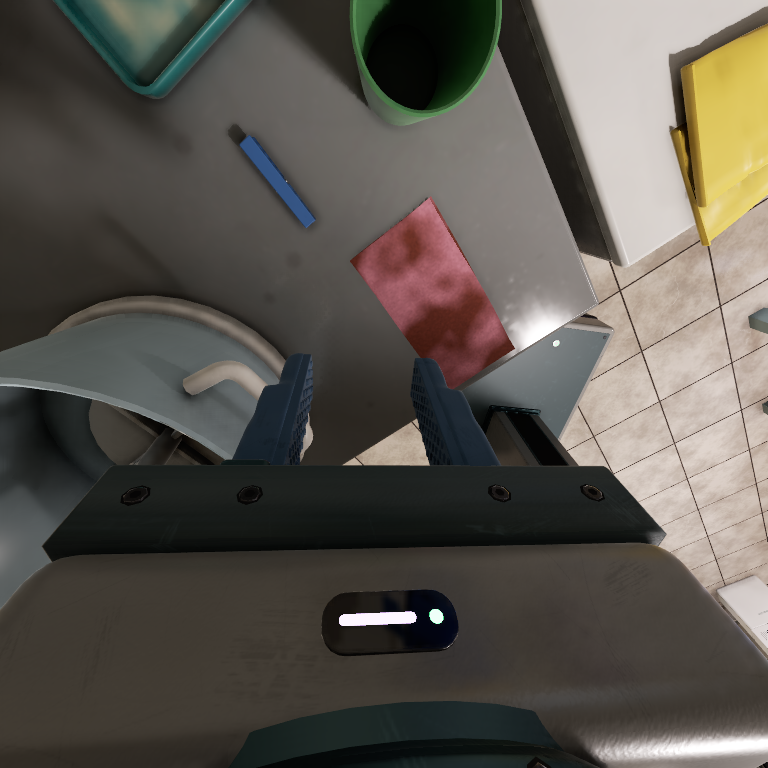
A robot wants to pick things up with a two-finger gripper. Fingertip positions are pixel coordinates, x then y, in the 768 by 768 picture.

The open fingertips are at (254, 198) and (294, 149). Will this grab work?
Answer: Yes

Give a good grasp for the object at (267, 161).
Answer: [[266, 198], [297, 169]]

